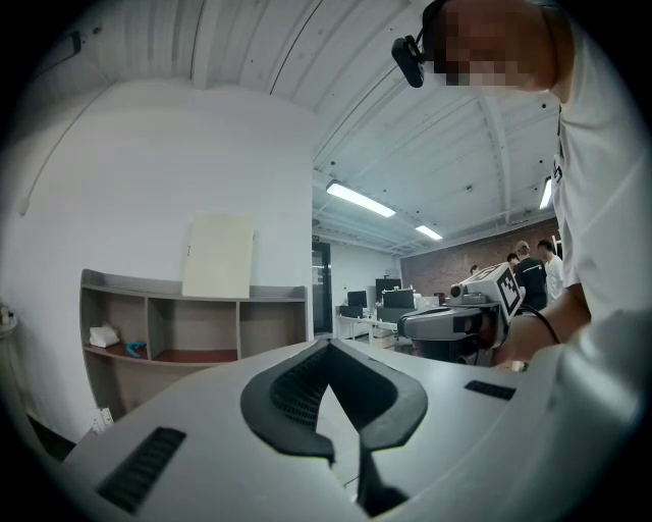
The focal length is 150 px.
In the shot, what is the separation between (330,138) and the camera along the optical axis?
1.44 meters

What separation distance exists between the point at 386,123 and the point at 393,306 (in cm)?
258.7

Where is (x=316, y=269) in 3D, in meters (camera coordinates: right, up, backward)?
(-0.260, -0.229, -3.702)

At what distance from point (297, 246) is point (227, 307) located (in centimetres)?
43.0

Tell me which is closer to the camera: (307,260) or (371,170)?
(307,260)

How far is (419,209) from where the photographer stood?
9.255 feet

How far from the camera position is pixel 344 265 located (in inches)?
159.84

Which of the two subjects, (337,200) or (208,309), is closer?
(208,309)

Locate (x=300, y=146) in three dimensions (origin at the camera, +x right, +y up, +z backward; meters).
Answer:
(-0.190, 0.802, -0.929)

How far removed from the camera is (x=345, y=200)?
256.6 cm

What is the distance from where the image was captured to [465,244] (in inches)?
144.78

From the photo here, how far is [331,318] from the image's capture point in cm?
359.0

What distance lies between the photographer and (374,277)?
451.1cm

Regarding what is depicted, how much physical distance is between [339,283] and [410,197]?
2518 mm

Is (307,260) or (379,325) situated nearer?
(307,260)

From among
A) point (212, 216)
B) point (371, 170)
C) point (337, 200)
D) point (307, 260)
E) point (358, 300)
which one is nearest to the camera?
point (212, 216)

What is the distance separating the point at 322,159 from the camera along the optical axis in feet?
5.71

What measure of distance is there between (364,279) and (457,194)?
3.06 metres

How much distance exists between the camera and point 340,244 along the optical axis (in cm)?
414.7

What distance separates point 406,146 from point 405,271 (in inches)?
176.37

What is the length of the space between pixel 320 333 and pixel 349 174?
3.31 m

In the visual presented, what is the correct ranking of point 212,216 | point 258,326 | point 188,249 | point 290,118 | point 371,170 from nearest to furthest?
1. point 188,249
2. point 212,216
3. point 258,326
4. point 290,118
5. point 371,170

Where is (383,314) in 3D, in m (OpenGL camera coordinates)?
(1.007, -0.971, -2.572)
